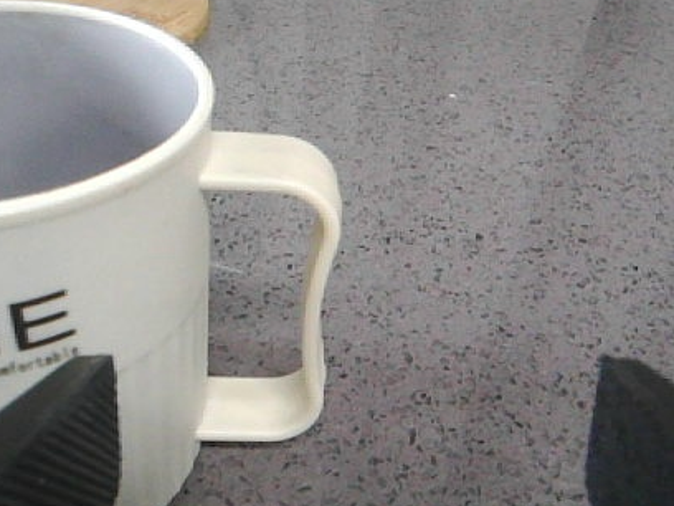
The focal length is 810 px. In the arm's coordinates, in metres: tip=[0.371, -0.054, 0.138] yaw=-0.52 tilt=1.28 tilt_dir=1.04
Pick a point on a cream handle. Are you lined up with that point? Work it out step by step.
Cream handle: at (286, 290)
Where the gripper would land if it went straight down: below the picture
Error right in the picture ~ -0.023 m
Error up in the picture ~ 0.114 m
Picture right, in the arm's axes = (cos(yaw), sin(yaw)) = (cos(-0.52), sin(-0.52)) = (0.868, -0.497)
Picture up, in the arm's axes = (-sin(yaw), cos(yaw)) = (0.497, 0.868)
Move = error right * picture right + error up * picture up = -0.023 * (0.868, -0.497) + 0.114 * (0.497, 0.868) = (0.037, 0.110) m
Goal = tip + move = (0.371, -0.054) + (0.037, 0.110) = (0.408, 0.056) m
Length of the move = sqrt(0.037**2 + 0.110**2) = 0.116 m
Lined up (within 0.02 m)? 0.116 >= 0.02, so no
